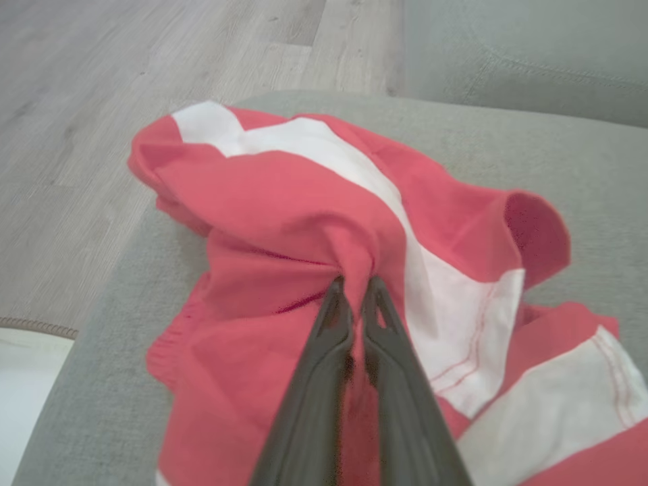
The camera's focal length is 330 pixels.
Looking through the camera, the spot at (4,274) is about 635 mm away.
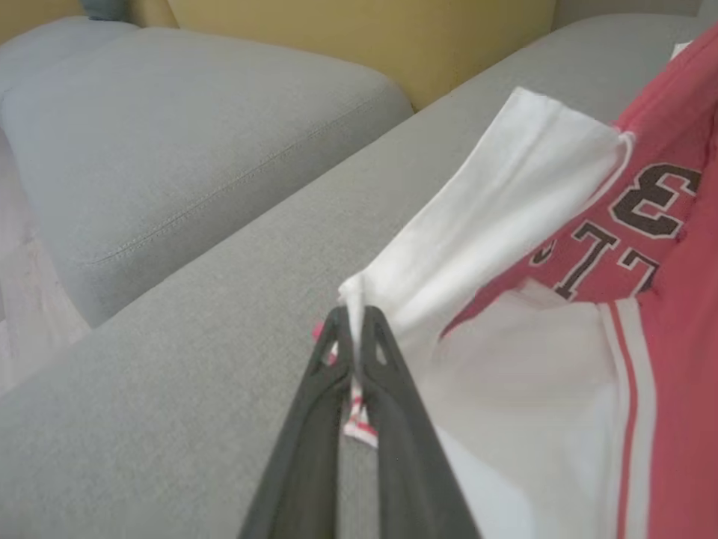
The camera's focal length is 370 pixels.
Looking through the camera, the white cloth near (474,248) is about 125 mm away.
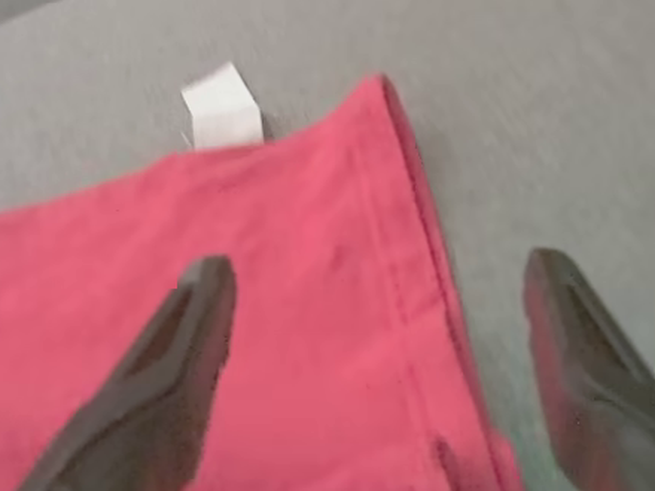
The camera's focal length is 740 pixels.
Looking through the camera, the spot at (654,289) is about 201 mm away.
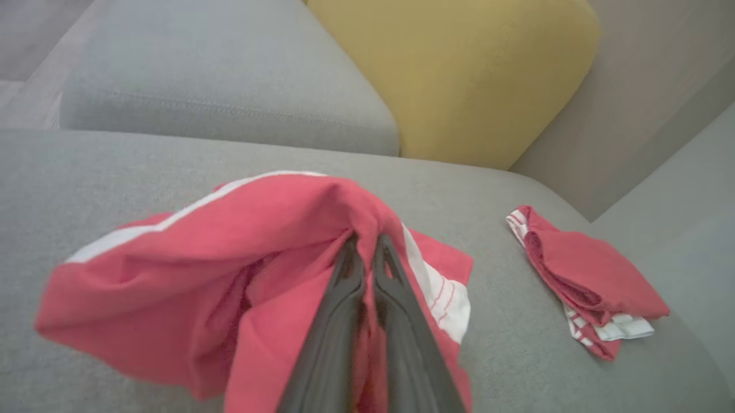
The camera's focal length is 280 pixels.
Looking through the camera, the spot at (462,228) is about 325 mm away.
